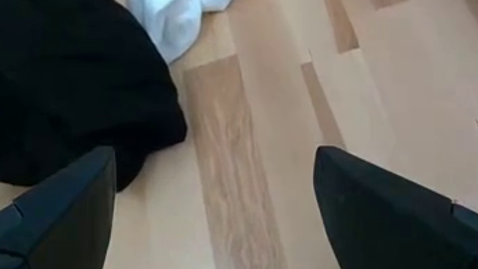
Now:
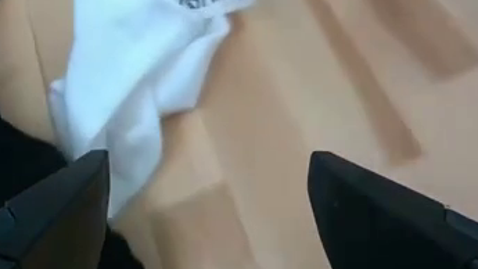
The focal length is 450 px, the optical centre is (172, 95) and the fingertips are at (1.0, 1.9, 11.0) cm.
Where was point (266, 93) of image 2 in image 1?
[272, 5]
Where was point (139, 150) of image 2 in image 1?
[184, 28]
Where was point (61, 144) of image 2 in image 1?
[135, 17]
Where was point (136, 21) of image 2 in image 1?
out of view
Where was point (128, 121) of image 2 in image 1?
[181, 8]
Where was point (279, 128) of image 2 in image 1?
[276, 26]
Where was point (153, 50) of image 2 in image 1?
out of view
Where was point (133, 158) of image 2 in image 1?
[180, 33]
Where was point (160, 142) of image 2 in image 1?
[198, 27]
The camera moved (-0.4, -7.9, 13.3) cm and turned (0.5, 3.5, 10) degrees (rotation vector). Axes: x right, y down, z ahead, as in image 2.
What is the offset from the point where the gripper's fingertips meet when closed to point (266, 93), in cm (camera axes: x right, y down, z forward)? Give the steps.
Match in image 1: (272, 5)
Lens distortion: small
With the camera's turn undone = (272, 5) rotated by (-0.5, -3.5, -10) degrees = (227, -3)
Shift in y = -3 − 93 = -96 px
Pixels from centre = -3 − 95 = -98 px
Depth = (focal length × move down − pixels from centre × move ahead) ÷ shift = (450 × (-7.9) − (-98) × 13.3) ÷ (-96) = (-3555 − (-1303.4)) ÷ (-96) = -2251.6 ÷ (-96) = 23.5 cm
Right of the camera = (x − centre x) × depth ÷ focal length = (266 − 172) × 23.5 ÷ 450 = 4.9 cm
Down from the camera = (y − centre y) × depth ÷ focal length = (93 − 95) × 23.5 ÷ 450 = -0.1 cm
Offset = (right, down, depth) − fingertips = (4.9, -0.1, 23.5) − (1.0, 1.9, 11.0) = (3.9, -2.0, 12.5) cm
Between the fingers? no
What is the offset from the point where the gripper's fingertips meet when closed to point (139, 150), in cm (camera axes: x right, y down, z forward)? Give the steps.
Match in image 1: (184, 28)
Lens distortion: small
With the camera's turn undone = (184, 28) rotated by (-0.5, -3.5, -10) degrees = (145, 33)
Shift in y = 33 − 150 = -117 px
Pixels from centre = 33 − 95 = -62 px
Depth = (focal length × move down − pixels from centre × move ahead) ÷ shift = (450 × (-7.9) − (-62) × 13.3) ÷ (-117) = (-3555 − (-824.6)) ÷ (-117) = -2730.4 ÷ (-117) = 23.3 cm
Right of the camera = (x − centre x) × depth ÷ focal length = (139 − 172) × 23.3 ÷ 450 = -1.7 cm
Down from the camera = (y − centre y) × depth ÷ focal length = (150 − 95) × 23.3 ÷ 450 = 2.8 cm
Offset = (right, down, depth) − fingertips = (-1.7, 2.8, 23.3) − (1.0, 1.9, 11.0) = (-2.7, 0.9, 12.3) cm
Between the fingers? no
